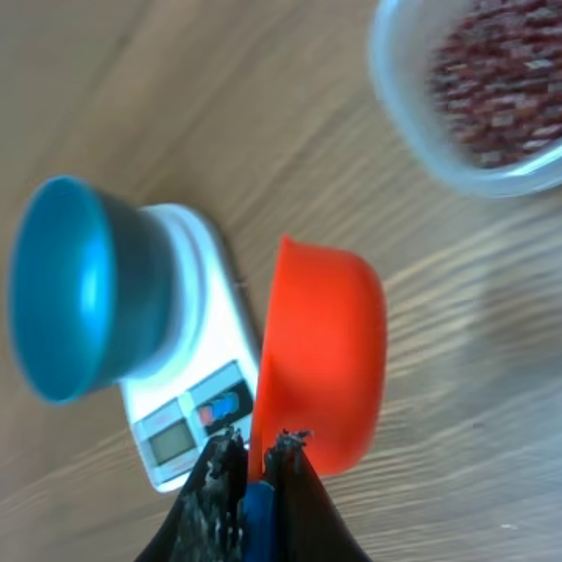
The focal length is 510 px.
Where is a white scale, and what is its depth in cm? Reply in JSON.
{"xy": [188, 391], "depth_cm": 38.7}
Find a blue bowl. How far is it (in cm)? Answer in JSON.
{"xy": [91, 267], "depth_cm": 44.2}
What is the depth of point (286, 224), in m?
0.358
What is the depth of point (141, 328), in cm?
34.6
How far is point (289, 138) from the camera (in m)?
0.360
